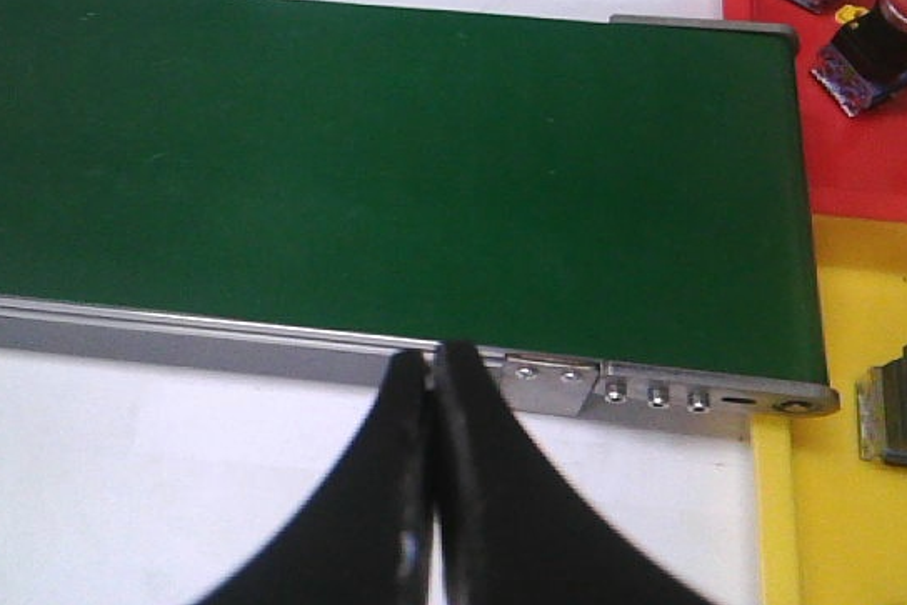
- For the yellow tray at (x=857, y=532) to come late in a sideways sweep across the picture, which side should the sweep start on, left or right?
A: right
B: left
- B: left
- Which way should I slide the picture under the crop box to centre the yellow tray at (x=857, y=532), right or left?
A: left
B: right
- A: left
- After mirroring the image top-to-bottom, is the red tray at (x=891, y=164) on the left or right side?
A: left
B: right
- B: right
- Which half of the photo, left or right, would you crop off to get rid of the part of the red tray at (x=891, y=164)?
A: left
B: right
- B: right
